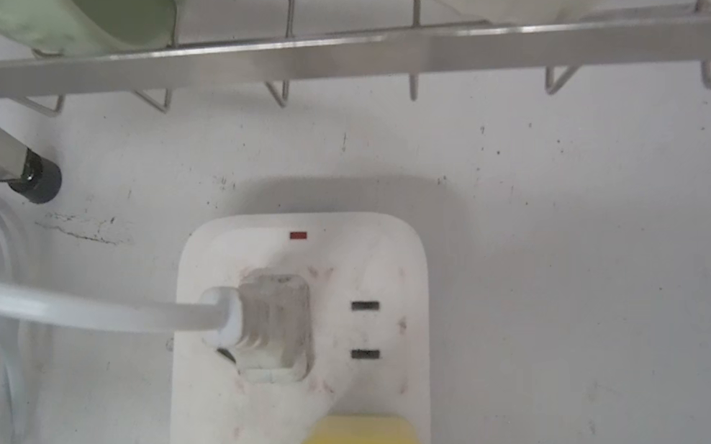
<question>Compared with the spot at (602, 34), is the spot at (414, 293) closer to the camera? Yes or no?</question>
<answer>No</answer>
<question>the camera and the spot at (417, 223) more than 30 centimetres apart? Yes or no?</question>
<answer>No</answer>
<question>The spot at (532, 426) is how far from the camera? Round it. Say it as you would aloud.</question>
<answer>Sixteen centimetres</answer>
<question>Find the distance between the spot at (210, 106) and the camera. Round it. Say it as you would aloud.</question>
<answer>Nineteen centimetres</answer>
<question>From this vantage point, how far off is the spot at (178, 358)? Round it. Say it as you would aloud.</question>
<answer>Fourteen centimetres</answer>
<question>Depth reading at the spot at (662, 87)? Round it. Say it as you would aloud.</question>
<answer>Nineteen centimetres</answer>
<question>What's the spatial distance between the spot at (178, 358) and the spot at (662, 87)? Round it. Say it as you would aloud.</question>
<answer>Eighteen centimetres</answer>
